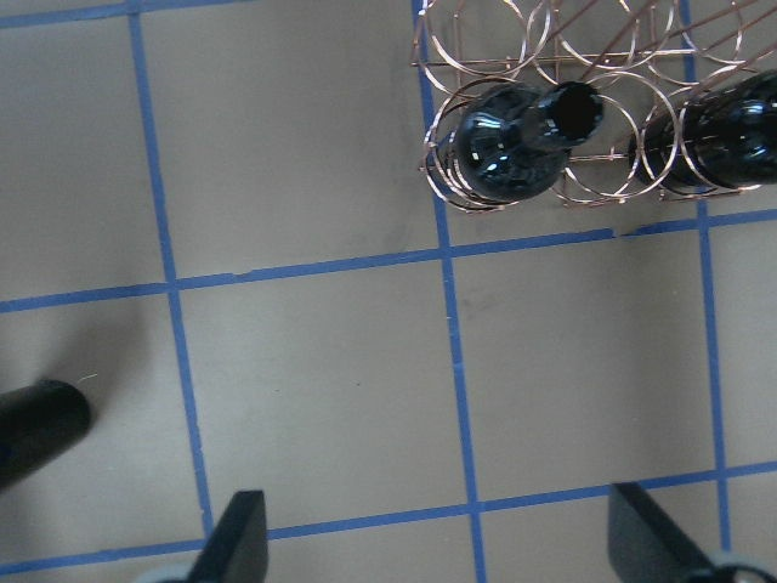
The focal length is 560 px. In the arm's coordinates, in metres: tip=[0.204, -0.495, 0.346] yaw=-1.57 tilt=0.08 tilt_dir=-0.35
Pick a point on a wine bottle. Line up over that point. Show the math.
Wine bottle: pixel (516, 134)
Spot straight below the gripper: (396, 348)
Error right in the image ≈ 0.061 m
Error up in the image ≈ 0.141 m
Image right, in the arm's axes = (cos(yaw), sin(yaw)) = (cos(-1.57), sin(-1.57)) = (0.001, -1.000)
Image up, in the arm's axes = (-sin(yaw), cos(yaw)) = (1.000, 0.001)
Move = error right * image right + error up * image up = 0.061 * (0.001, -1.000) + 0.141 * (1.000, 0.001) = (0.141, -0.061) m
Goal = tip + move = (0.204, -0.495) + (0.141, -0.061) = (0.345, -0.556) m
Distance to move = sqrt(0.141^2 + (-0.061)^2) = 0.154 m
Lined up to begin with (within 0.02 m)? 0.154 >= 0.02, so no
